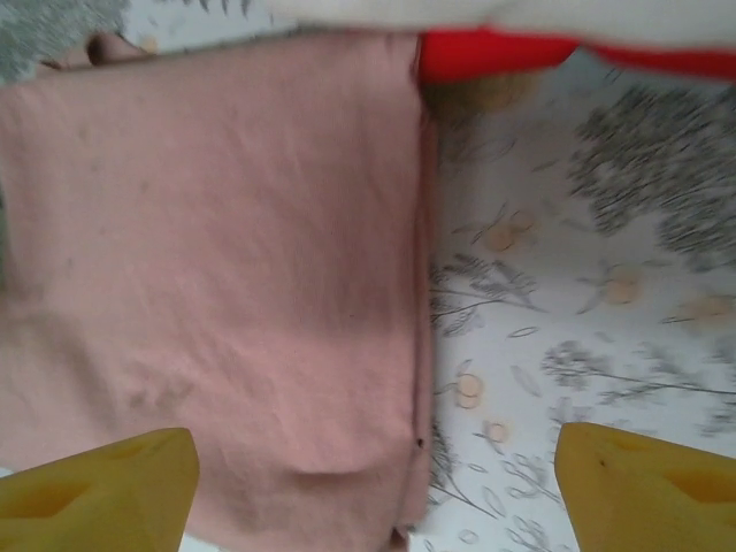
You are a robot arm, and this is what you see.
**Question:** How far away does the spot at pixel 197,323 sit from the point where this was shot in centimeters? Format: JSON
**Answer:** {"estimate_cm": 18.1}

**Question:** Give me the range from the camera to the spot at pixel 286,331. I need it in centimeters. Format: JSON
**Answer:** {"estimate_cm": 16.8}

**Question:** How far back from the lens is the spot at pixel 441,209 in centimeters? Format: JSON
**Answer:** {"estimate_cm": 18.8}

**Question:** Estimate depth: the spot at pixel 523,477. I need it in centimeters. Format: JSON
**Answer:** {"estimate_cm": 16.8}

